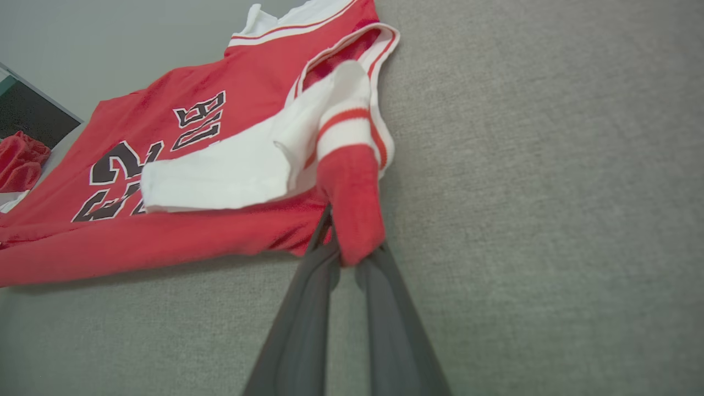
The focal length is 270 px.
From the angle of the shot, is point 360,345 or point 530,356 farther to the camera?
point 360,345

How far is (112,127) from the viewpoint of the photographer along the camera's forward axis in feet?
0.924

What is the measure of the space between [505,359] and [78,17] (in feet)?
3.473

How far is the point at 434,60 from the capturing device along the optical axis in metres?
0.165

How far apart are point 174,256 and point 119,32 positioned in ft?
2.829

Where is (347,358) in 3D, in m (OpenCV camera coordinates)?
(-0.001, 0.067, 0.107)

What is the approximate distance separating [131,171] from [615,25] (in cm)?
34.6

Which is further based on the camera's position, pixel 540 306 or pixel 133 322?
pixel 133 322

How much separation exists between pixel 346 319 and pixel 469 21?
19.5 cm

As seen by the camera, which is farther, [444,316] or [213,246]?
[213,246]

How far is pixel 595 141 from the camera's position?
0.356 feet

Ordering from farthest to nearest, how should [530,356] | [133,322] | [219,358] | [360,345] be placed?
[133,322], [219,358], [360,345], [530,356]

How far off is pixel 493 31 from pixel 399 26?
0.070 metres

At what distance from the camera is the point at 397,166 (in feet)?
0.449

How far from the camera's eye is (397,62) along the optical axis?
17.5 centimetres

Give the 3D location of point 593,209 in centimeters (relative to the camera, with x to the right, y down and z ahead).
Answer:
(9.2, 0.6, 9.8)

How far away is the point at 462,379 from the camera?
0.299 ft

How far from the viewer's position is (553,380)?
82mm

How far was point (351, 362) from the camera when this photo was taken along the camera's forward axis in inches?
4.16

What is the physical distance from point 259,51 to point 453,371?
259 mm

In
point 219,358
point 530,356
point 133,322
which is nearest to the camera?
point 530,356

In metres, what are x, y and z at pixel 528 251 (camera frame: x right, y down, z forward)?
(0.068, 0.022, 0.100)

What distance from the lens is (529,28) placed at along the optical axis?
151 mm
